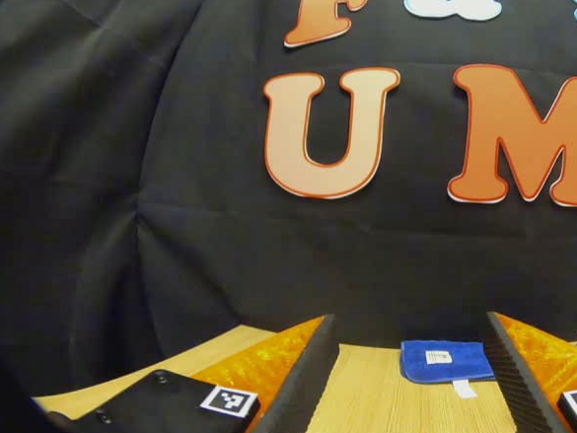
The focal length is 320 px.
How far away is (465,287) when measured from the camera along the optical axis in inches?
20.79

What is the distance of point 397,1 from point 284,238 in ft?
2.245

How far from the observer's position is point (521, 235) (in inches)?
18.16

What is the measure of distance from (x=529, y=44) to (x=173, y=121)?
85.6cm

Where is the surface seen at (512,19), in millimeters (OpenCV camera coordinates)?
(449, -505, 433)

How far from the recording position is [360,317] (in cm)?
63.8

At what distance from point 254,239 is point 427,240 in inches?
14.72

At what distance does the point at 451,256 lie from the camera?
0.533 m

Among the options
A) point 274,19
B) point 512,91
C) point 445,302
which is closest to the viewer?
point 512,91

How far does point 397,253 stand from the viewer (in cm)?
58.1

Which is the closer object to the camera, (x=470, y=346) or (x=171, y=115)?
(x=470, y=346)

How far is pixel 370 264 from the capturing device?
610 millimetres

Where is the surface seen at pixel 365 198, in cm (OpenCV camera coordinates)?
(14.9, -3.9, 59.7)

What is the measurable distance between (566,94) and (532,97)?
0.077 meters

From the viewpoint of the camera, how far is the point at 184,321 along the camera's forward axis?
0.790m

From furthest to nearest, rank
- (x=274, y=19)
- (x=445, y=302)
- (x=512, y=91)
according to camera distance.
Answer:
(x=274, y=19) > (x=445, y=302) > (x=512, y=91)

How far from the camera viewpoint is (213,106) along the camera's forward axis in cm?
71.2

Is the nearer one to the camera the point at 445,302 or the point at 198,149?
the point at 445,302

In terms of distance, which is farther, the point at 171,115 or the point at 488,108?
the point at 171,115

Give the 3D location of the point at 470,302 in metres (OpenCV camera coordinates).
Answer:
(0.341, 0.205, 0.526)

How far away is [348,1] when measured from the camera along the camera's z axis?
0.607 metres

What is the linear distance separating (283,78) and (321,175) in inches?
10.59

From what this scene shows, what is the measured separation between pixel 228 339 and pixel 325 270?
0.996 ft
